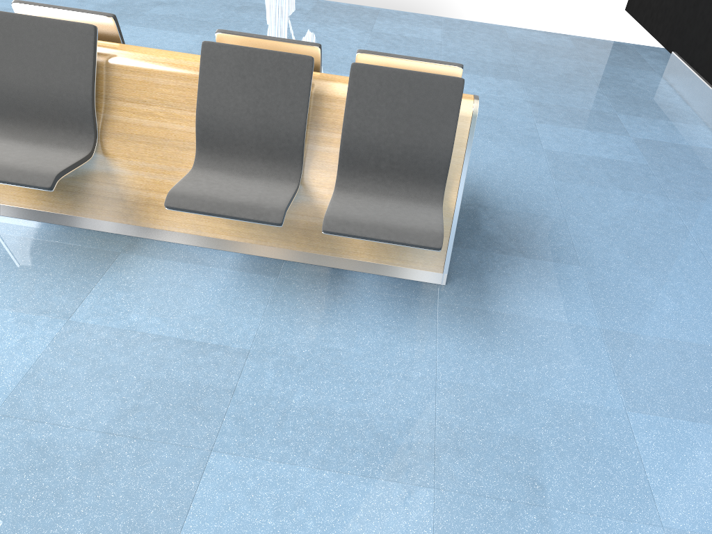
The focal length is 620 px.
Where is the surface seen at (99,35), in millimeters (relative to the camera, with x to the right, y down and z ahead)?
(-1218, -1099, 2923)

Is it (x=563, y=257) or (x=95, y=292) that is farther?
(x=563, y=257)

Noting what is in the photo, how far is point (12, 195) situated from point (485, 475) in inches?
98.3

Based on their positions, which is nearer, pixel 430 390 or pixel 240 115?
pixel 430 390

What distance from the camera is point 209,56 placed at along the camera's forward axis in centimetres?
267

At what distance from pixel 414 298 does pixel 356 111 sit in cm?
87

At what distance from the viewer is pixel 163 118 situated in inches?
111

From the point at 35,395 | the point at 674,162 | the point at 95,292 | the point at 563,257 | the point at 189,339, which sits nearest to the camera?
the point at 35,395

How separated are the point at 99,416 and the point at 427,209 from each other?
5.03 feet

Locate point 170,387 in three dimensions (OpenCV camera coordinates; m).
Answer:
(-0.67, 0.44, 2.23)

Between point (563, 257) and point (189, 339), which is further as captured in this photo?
point (563, 257)

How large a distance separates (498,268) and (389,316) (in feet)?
2.39

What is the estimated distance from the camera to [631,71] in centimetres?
625

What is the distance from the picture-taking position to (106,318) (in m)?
2.49

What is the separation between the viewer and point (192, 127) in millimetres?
2816

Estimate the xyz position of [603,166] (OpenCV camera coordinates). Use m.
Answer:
(1.70, -0.69, 4.24)

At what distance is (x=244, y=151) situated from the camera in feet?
9.14

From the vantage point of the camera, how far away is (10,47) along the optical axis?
107 inches

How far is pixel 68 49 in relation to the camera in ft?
8.87

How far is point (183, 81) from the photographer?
2.77m

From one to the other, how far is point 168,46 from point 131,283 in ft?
11.0

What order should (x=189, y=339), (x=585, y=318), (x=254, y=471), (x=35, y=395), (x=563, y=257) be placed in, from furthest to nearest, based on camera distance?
(x=563, y=257) → (x=585, y=318) → (x=189, y=339) → (x=35, y=395) → (x=254, y=471)

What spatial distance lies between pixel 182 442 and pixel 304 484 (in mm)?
432
